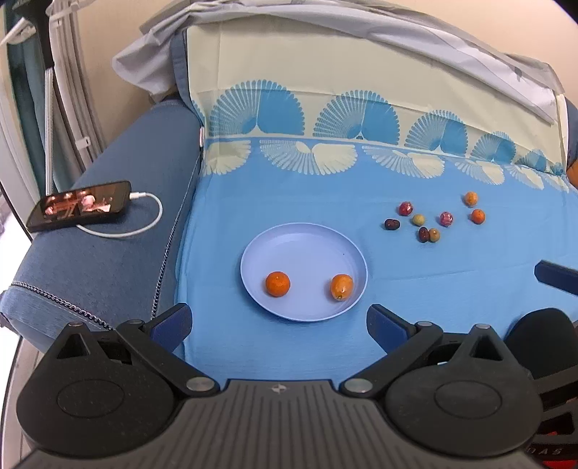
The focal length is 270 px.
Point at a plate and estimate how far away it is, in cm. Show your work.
Position in the image: (260, 249)
Edge pixels: (240, 272), (367, 272)
Span in the image = 367 − 240 = 127 px
Physical span ≈ 19.9 cm
Depth = focal length × physical span ÷ span in the image = 270 × 19.9 ÷ 127 = 42.3 cm
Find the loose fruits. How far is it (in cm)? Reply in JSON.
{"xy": [446, 219], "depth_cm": 51.2}
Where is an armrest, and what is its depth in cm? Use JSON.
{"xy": [119, 224], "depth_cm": 29.8}
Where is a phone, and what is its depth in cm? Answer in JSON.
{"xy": [81, 206], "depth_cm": 28.2}
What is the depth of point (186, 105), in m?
0.646
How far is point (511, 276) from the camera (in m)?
0.410
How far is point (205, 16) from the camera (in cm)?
50.0
